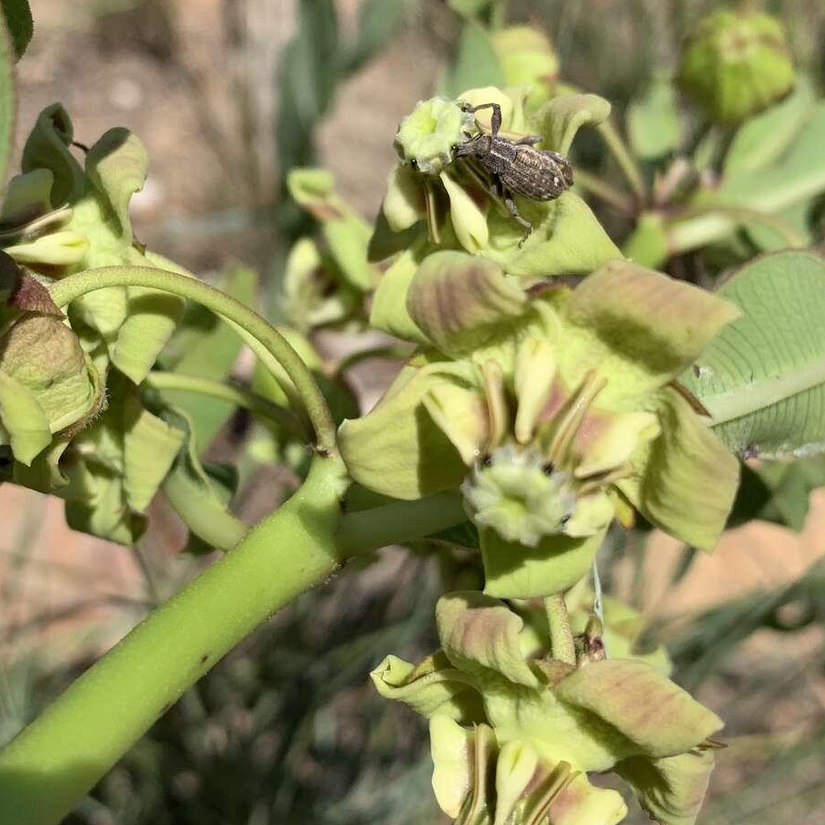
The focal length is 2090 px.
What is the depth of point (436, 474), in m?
0.21
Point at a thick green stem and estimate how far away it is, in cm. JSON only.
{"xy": [68, 748], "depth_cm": 19.5}
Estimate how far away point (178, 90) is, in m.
0.68
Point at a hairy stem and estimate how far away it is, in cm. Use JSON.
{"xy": [231, 314], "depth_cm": 21.1}
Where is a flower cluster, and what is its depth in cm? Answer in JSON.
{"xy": [63, 360], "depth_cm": 21.4}
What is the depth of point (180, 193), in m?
0.64
